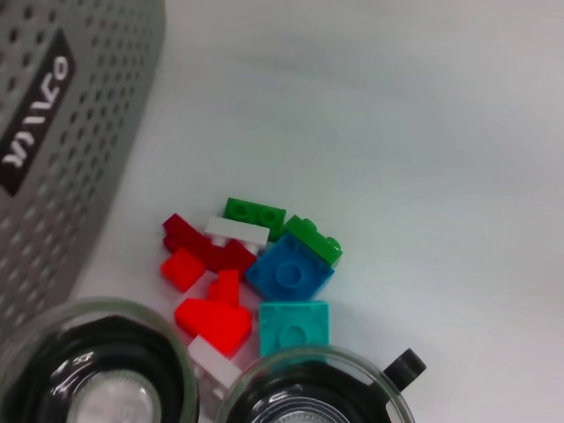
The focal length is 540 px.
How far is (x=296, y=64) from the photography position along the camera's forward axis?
33.8cm

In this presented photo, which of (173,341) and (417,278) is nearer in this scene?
(173,341)

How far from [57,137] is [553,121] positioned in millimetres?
281

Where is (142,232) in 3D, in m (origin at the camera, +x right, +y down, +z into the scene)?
(-0.069, 0.009, 0.277)

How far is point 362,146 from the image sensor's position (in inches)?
12.24

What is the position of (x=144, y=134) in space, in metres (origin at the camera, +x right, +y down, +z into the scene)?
(-0.074, -0.046, 0.304)

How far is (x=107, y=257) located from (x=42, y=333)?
0.210 ft

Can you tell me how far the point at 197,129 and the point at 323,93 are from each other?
81mm

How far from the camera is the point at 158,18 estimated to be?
1.000 feet

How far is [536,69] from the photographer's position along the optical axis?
1.150 ft

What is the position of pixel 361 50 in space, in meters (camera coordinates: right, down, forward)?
(0.055, -0.106, 0.349)

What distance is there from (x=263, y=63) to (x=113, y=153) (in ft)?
0.407

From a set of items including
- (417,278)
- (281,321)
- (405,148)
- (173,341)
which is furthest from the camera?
(405,148)

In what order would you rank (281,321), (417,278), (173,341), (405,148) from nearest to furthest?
(173,341), (281,321), (417,278), (405,148)

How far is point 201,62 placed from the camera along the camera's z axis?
0.333 m

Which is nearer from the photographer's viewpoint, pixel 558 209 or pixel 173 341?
pixel 173 341

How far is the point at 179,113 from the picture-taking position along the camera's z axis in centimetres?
31.3

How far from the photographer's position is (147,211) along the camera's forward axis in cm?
28.2

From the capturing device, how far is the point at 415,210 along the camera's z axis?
0.960 feet

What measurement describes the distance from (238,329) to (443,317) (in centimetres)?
10.1

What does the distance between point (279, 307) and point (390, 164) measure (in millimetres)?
115

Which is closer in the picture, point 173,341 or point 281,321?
point 173,341

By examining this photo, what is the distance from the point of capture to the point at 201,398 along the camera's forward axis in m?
0.239
